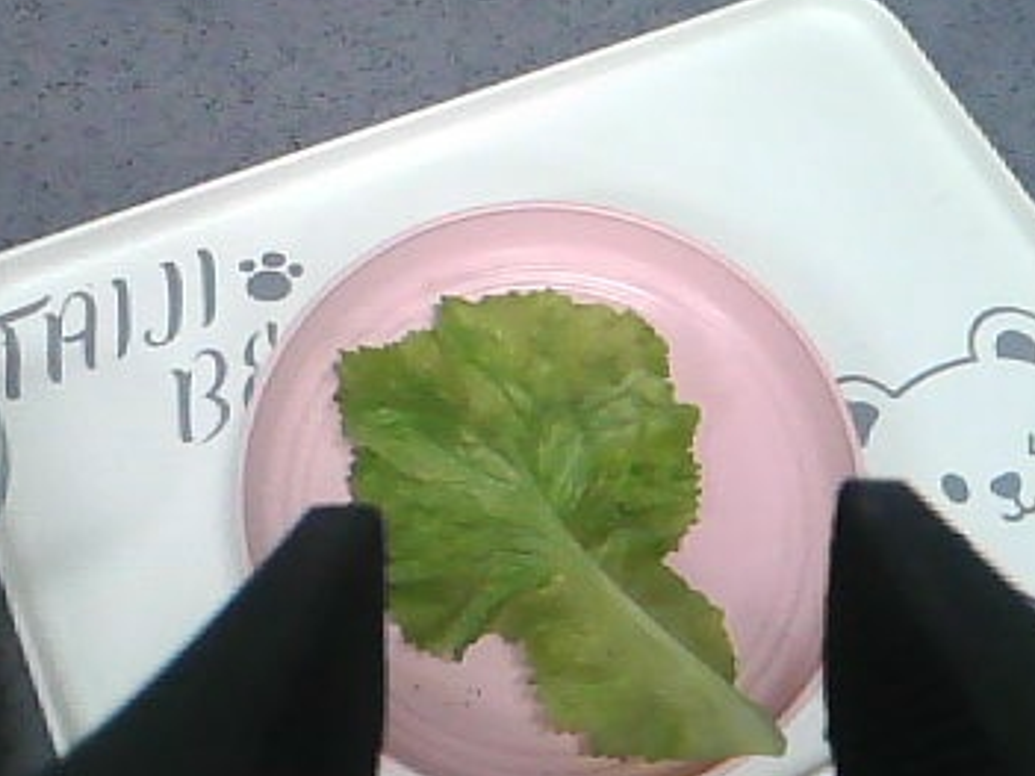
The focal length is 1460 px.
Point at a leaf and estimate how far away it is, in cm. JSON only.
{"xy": [523, 432], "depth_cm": 46.2}
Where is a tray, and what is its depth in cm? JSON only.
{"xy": [779, 128], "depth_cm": 56.4}
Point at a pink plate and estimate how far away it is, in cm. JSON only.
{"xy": [771, 438], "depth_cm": 49.6}
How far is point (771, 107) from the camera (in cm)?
56.8
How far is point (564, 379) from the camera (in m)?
0.477
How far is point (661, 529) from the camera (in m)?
0.465
